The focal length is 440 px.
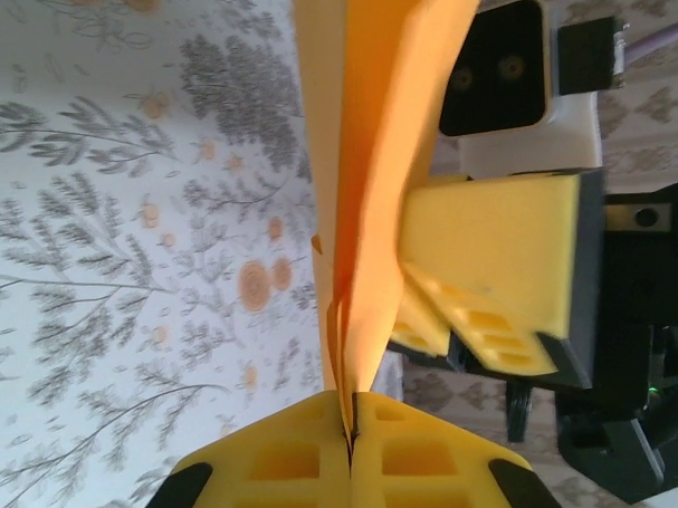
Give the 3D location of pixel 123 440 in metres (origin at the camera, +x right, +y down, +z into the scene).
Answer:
(-0.110, 0.095, 0.221)

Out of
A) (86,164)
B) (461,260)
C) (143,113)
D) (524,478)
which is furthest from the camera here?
(143,113)

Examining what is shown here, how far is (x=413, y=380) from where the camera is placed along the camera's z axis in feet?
2.424

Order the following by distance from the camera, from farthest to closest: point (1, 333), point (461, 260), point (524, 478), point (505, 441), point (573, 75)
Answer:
point (505, 441), point (1, 333), point (573, 75), point (461, 260), point (524, 478)

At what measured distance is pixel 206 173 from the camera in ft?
0.947

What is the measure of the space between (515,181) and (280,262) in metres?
0.295

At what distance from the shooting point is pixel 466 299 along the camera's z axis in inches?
3.55

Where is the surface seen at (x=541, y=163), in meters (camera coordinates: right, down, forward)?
(0.071, -0.032, 0.152)

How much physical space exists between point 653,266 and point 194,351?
240 mm

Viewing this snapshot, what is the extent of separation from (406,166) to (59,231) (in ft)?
0.586

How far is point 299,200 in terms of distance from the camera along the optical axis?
0.403m

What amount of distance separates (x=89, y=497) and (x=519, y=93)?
25.2 cm

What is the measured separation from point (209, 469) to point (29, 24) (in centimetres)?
21.8

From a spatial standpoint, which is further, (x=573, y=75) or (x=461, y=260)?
(x=573, y=75)

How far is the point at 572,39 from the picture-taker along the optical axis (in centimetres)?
13.9

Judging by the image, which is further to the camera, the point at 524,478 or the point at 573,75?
the point at 573,75

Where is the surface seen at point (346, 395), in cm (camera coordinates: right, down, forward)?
(0.1, 2.7, 8.3)

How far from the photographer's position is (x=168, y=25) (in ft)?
0.863

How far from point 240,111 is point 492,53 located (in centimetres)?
22.0

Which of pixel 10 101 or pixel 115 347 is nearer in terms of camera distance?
pixel 10 101

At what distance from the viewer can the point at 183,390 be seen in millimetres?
260

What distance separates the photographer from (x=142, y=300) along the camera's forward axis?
9.30 inches

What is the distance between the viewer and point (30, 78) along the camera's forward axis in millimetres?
188
